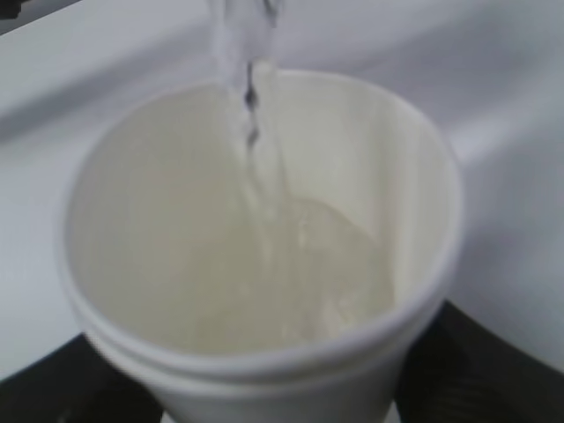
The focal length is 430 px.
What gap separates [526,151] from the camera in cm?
23.2

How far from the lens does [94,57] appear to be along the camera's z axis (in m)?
0.487

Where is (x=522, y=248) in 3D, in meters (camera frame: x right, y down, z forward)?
(0.106, 0.024, 0.194)

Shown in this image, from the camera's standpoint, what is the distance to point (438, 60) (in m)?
0.311

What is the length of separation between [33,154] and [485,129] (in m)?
0.347

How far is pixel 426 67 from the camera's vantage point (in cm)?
30.9

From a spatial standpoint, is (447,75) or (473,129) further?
(447,75)

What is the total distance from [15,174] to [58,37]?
0.974 ft

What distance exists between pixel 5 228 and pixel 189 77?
0.192 m

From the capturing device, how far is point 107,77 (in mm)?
442

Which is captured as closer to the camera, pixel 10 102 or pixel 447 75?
pixel 447 75

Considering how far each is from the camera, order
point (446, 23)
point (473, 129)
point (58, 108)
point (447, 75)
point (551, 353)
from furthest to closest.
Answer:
point (58, 108), point (446, 23), point (447, 75), point (473, 129), point (551, 353)

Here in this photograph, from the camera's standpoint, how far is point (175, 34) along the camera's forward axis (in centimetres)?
47.5

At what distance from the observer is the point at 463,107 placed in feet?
0.883

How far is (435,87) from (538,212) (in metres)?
0.118

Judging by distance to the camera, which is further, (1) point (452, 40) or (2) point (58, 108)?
(2) point (58, 108)

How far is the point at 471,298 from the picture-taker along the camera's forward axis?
0.184m

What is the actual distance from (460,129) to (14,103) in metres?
0.437

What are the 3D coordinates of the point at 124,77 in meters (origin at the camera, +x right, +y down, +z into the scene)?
(-0.157, -0.116, 0.429)

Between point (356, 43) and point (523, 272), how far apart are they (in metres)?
0.238

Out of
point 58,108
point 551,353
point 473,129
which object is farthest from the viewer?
point 58,108

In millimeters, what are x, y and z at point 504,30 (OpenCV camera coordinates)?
(159, -119, 315)

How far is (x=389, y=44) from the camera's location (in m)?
0.344
